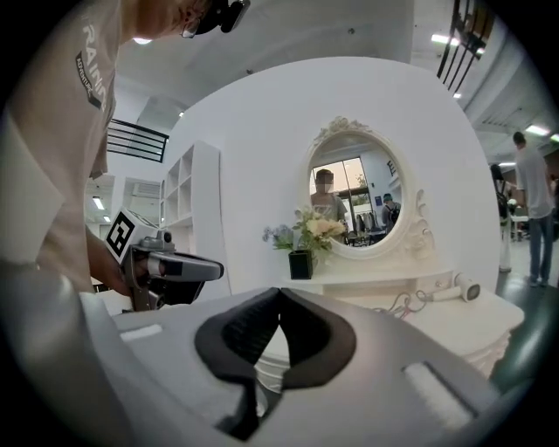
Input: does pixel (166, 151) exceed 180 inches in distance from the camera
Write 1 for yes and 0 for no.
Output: 0
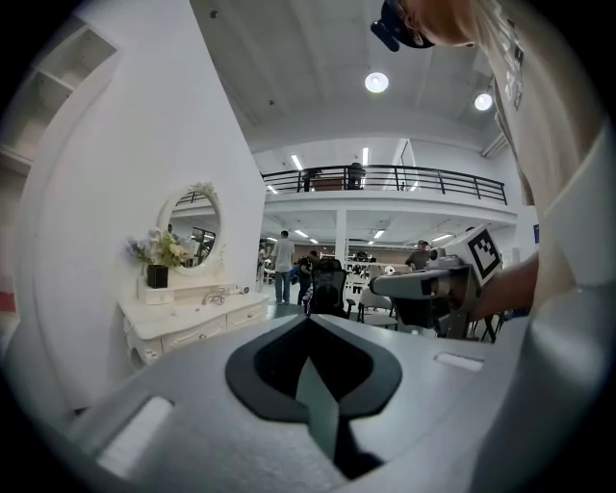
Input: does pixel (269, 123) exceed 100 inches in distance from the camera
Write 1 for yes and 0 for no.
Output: 1
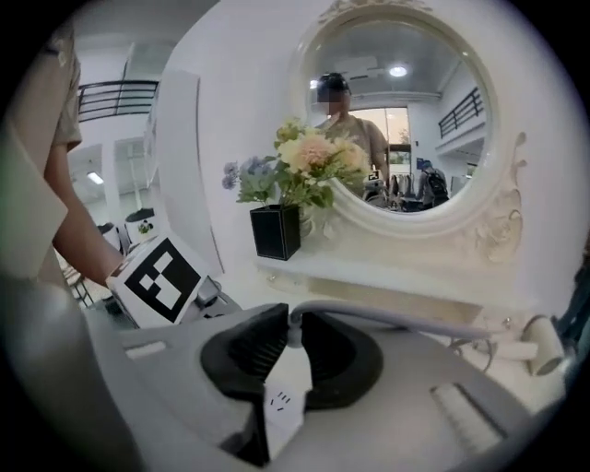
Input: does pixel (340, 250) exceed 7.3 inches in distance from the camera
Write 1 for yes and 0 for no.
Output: 1
